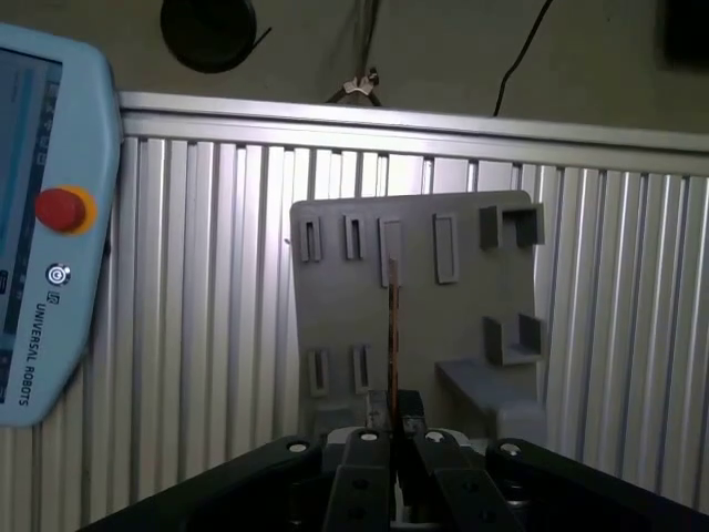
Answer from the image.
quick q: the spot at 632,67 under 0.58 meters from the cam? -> No.
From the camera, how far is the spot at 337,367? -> Approx. 37.2 centimeters.
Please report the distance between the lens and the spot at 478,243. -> Approx. 37.5 centimeters.
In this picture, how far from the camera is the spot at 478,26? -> Approx. 119.2 centimeters.
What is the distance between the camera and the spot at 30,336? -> Approx. 32.6 centimeters.
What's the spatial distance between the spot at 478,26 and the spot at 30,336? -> Approx. 126.8 centimeters.
